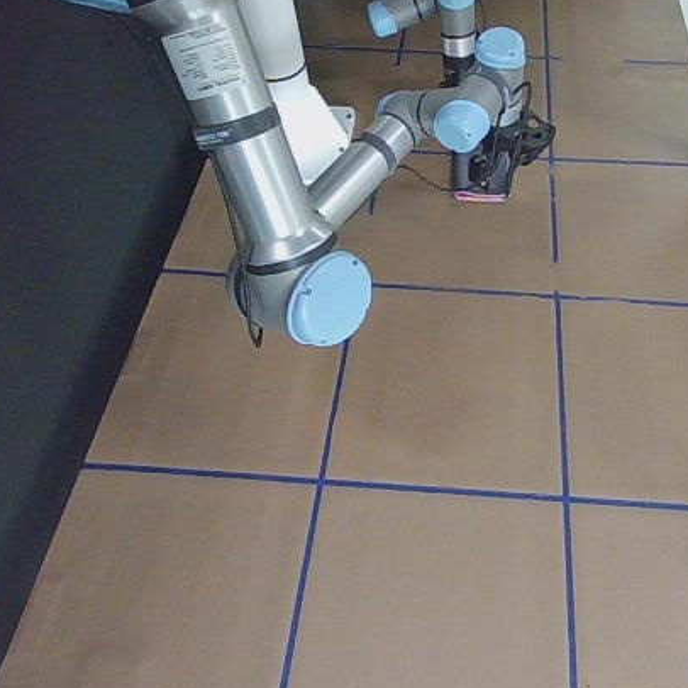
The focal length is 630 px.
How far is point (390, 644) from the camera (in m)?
0.89
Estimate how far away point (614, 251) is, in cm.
130.2
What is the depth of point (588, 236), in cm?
132.8
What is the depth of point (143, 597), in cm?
92.2
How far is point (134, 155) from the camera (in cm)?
130.1
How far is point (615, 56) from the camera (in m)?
1.70
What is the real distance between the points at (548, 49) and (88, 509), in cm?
151.3
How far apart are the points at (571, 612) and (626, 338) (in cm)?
49.9
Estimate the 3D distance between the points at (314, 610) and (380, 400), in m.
0.35
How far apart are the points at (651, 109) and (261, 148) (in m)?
1.20
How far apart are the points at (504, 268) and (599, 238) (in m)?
0.22
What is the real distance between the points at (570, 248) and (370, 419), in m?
0.55
